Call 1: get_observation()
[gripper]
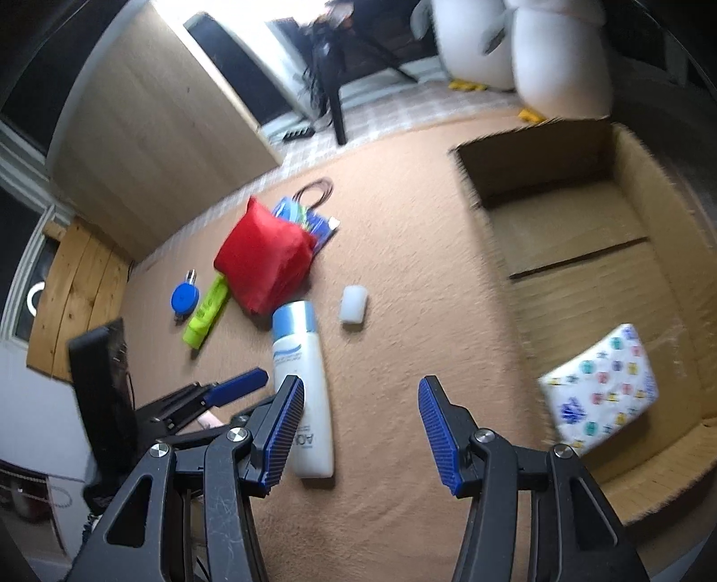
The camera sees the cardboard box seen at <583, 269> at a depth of 6.1 inches.
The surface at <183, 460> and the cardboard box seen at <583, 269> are 9.9 inches apart.
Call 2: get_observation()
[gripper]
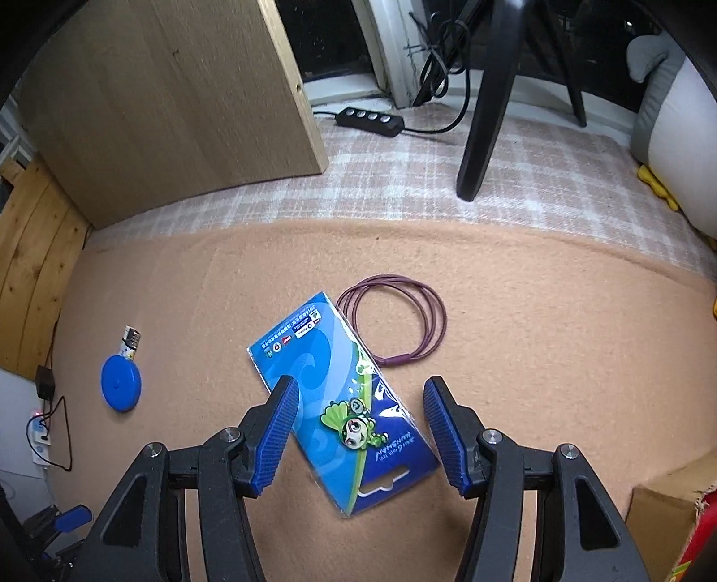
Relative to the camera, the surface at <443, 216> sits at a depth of 6.3 inches.
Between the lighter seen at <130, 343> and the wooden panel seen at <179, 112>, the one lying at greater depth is the lighter.
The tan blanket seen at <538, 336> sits 4.7 inches from the camera.
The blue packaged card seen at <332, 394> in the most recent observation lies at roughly 5.1 inches from the camera.
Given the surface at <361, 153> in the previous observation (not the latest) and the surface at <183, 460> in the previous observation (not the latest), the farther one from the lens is the surface at <361, 153> in the previous observation (not the latest).
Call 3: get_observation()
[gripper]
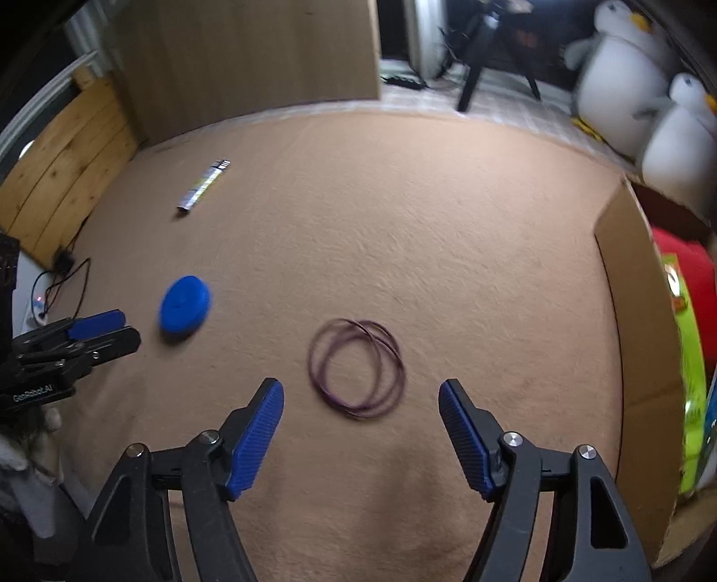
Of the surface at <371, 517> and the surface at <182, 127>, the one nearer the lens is the surface at <371, 517>.
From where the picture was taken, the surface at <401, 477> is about 5.1 inches away.
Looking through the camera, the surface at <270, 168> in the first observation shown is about 15.3 inches away.
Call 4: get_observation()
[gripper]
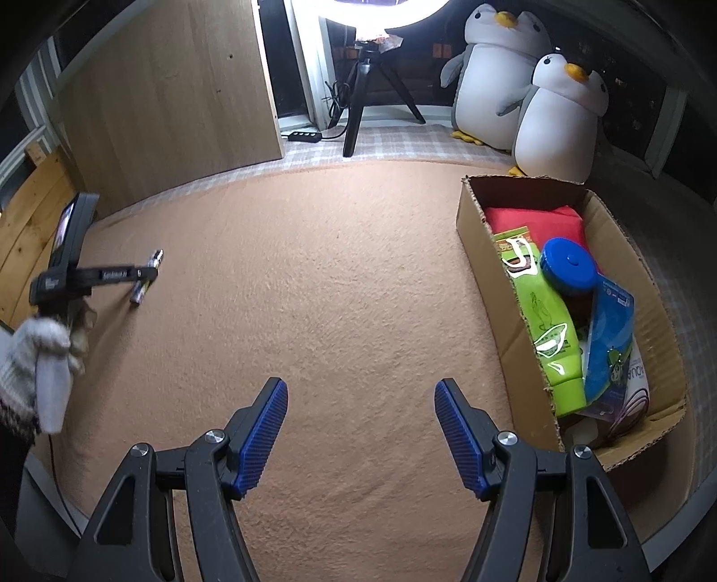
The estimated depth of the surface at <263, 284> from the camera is 10.3 inches.
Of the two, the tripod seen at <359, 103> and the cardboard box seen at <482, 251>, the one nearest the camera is the cardboard box.
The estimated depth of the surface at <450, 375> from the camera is 7.8 inches.
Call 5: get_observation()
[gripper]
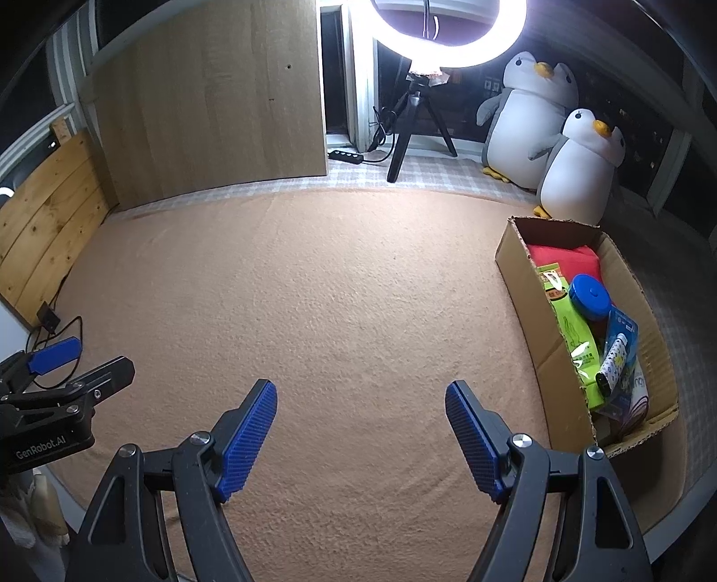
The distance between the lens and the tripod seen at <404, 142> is 15.0 inches.
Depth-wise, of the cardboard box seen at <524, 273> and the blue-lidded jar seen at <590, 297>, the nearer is the blue-lidded jar.
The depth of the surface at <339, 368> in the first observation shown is 8.7 inches.
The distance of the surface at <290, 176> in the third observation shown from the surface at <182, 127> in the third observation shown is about 15.9 inches.
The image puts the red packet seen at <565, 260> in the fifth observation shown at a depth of 9.2 inches.
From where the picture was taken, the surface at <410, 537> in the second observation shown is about 4.0 inches away.
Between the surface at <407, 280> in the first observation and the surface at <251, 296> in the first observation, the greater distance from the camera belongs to the surface at <251, 296> in the first observation.
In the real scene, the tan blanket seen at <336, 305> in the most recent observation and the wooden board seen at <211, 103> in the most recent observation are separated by 16.9 inches, point to point.
